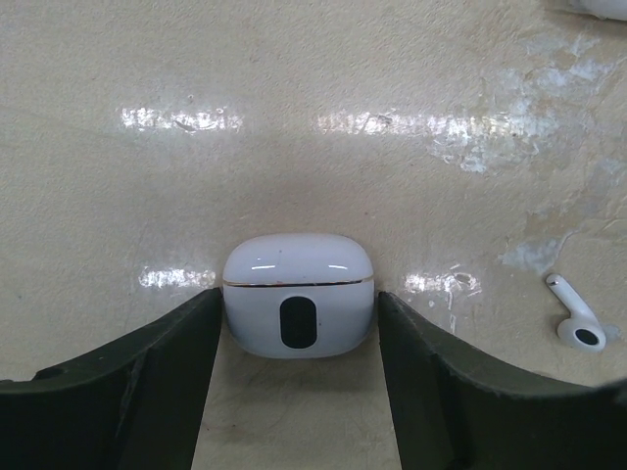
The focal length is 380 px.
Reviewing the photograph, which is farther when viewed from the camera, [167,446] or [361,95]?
[361,95]

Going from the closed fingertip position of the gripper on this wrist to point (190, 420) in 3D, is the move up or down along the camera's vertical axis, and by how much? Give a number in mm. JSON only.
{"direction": "down", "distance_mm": 29}

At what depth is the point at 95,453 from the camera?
6.4cm

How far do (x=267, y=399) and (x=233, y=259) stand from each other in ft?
0.214

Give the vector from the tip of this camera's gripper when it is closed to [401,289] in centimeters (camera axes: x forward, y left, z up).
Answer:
(0.4, -4.0, 0.4)

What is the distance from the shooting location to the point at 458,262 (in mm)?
150

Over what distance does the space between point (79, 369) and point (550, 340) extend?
16.4 centimetres

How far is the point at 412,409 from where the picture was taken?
0.309ft

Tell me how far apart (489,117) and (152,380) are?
5.47 inches

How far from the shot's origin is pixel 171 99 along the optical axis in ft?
0.460

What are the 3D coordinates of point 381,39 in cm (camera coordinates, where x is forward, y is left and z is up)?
(13.7, -2.2, 7.2)

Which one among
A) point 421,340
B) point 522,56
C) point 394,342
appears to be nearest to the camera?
point 421,340

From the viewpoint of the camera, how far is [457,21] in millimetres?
136

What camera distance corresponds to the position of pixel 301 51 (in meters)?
0.138

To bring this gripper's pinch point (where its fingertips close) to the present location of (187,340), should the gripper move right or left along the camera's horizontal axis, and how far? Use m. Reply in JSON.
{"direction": "left", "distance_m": 0.029}

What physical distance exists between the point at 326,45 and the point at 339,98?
19 millimetres

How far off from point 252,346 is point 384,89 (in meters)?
0.104

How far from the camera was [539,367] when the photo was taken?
157 mm

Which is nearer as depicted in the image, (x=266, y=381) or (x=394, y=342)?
(x=394, y=342)

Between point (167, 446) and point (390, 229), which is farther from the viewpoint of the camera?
point (390, 229)

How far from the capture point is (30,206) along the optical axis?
0.146 m

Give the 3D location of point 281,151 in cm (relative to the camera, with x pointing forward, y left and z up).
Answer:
(14.3, 1.4, 3.3)

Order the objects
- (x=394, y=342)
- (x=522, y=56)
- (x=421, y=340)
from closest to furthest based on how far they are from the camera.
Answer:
(x=421, y=340) < (x=394, y=342) < (x=522, y=56)

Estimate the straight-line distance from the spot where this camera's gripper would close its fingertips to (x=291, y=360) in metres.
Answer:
0.027

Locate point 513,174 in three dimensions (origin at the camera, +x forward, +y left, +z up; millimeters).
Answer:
(145, -74, 24)

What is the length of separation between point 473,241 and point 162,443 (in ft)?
0.405

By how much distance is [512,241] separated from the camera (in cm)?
14.9
